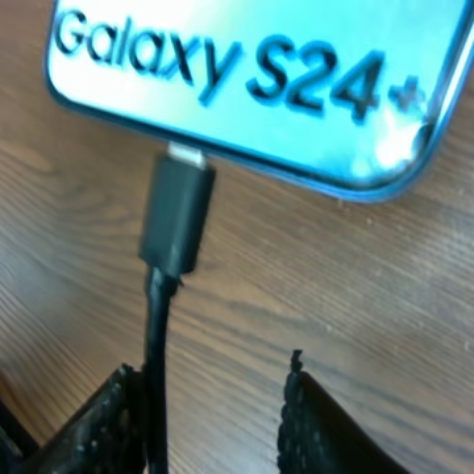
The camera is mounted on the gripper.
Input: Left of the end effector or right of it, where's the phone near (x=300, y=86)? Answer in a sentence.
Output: For the phone near (x=300, y=86), it's right.
